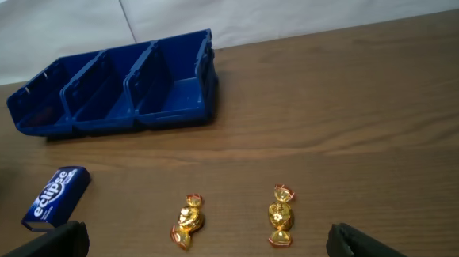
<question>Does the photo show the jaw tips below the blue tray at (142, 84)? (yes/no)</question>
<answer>Yes.</answer>
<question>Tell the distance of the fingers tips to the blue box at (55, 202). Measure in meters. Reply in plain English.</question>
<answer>From the end effector fingertips to the blue box at (55, 202) it is 0.249 m.</answer>
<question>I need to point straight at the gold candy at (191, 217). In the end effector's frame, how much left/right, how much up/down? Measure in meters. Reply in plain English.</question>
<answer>Aligning the claw with the gold candy at (191, 217) in the gripper's own frame takes 0.020 m to the left and 0.101 m down.</answer>
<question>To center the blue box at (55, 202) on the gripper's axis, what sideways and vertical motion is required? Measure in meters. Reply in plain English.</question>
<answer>To line the gripper up with the blue box at (55, 202) in its own frame, it should move 0.171 m to the left and 0.114 m down.</answer>
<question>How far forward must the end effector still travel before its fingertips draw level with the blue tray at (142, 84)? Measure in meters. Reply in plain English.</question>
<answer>Along the gripper's pointing direction, the blue tray lies ahead of the fingertips by 0.292 m.</answer>
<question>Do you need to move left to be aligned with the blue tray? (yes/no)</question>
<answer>yes</answer>
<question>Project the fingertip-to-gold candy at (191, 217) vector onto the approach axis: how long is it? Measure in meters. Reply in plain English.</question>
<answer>The axial distance from the jaws to the gold candy at (191, 217) is 0.107 m.</answer>
